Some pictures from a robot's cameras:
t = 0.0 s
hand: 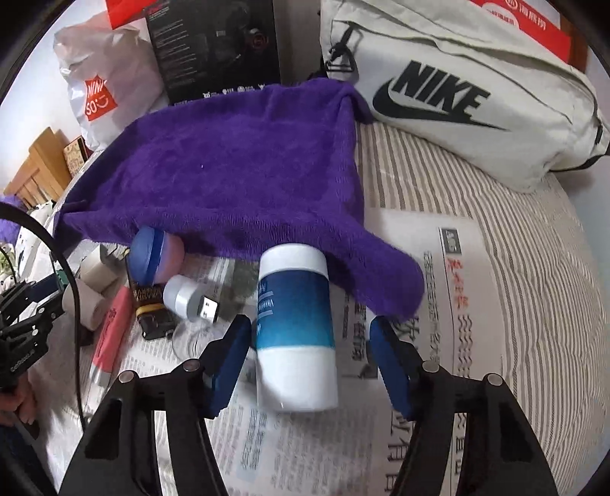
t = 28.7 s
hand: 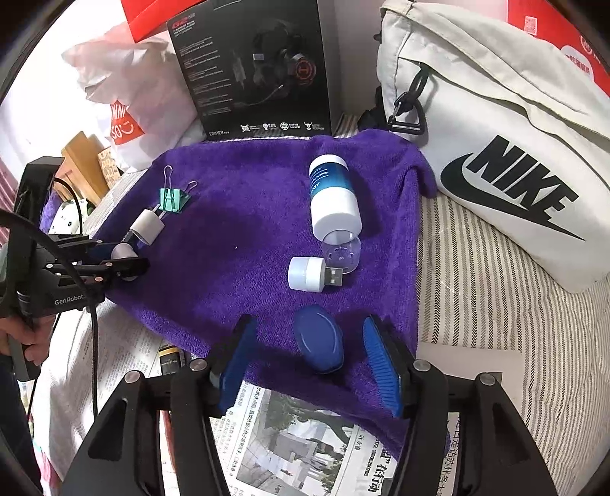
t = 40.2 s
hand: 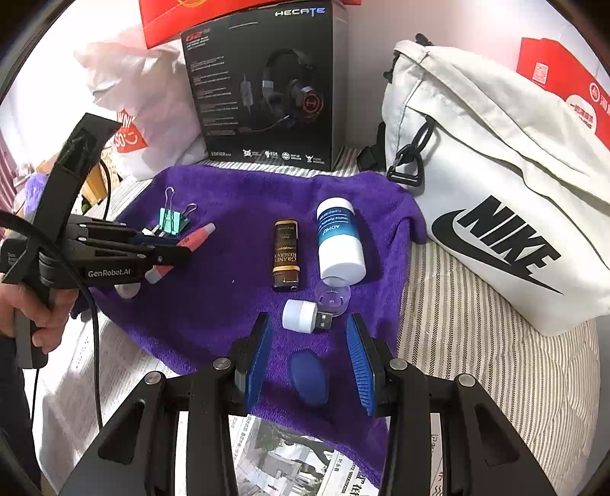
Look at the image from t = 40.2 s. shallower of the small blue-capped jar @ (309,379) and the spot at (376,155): small blue-capped jar @ (309,379)
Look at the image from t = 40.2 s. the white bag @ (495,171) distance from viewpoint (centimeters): 13
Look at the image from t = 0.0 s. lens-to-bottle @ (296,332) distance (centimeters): 9
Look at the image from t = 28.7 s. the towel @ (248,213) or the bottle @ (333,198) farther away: towel
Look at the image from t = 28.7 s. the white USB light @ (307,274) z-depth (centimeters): 15
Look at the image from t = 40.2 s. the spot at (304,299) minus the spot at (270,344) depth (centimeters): 9
